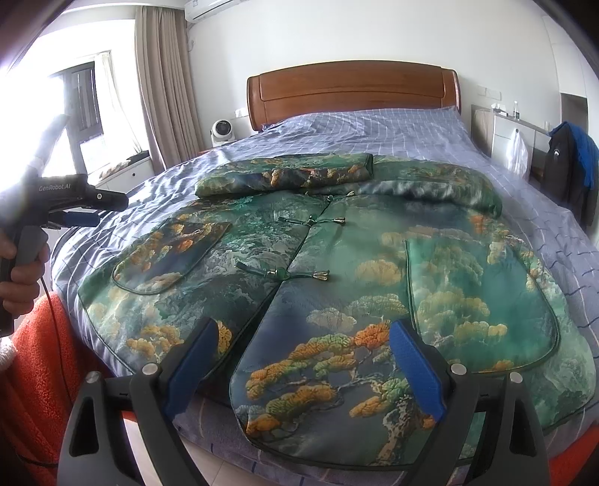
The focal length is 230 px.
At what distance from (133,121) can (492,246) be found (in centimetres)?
283.9

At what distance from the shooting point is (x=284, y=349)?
0.137 meters

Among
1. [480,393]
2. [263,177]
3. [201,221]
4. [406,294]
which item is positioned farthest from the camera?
[263,177]

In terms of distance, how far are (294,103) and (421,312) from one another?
6.638 feet

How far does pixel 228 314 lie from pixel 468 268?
0.678ft

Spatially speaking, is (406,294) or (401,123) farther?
(401,123)

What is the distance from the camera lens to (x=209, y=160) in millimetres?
865

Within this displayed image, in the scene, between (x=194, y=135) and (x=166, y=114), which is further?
(x=194, y=135)

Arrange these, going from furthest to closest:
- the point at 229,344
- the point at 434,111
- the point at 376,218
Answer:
1. the point at 434,111
2. the point at 376,218
3. the point at 229,344

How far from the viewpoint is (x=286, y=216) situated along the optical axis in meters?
0.295

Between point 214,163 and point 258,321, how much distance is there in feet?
2.751

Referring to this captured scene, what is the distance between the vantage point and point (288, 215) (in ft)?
0.970

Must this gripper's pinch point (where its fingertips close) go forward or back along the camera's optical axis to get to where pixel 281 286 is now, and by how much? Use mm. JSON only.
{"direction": "forward", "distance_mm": 63}

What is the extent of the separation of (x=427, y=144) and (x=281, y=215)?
93.5 cm

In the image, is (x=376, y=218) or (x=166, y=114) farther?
(x=166, y=114)

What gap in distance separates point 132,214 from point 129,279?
39.4 centimetres

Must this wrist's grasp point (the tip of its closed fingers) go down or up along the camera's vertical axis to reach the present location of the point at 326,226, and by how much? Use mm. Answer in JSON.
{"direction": "up", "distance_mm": 72}

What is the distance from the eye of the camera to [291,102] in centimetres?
164.9

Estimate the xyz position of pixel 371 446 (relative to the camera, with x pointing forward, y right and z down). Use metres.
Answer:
(0.082, 0.034, 0.094)

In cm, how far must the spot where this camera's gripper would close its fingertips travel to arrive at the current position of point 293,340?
2.3

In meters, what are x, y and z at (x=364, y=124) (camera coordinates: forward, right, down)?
(1.297, 0.398, -0.872)

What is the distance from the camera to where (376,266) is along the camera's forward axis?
19.4 cm

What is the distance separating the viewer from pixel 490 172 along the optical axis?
0.466m

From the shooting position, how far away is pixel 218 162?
2.686ft

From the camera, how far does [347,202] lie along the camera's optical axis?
0.310 metres

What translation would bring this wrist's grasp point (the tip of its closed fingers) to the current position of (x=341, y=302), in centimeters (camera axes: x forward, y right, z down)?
(3.9, 2.7, -0.4)

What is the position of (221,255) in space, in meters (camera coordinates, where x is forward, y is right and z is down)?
(0.238, -0.087, -0.003)
